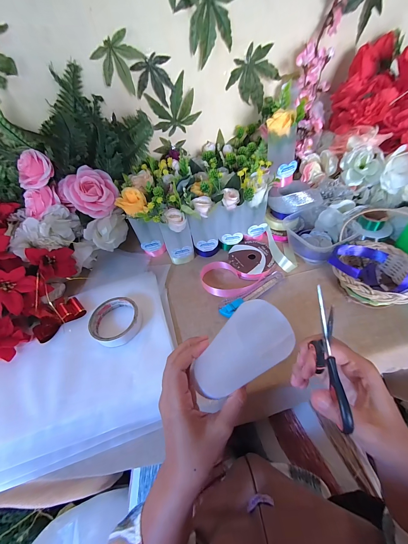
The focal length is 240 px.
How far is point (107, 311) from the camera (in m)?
0.41
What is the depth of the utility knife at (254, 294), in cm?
44.2
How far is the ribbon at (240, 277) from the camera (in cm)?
46.1
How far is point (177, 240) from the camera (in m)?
0.47
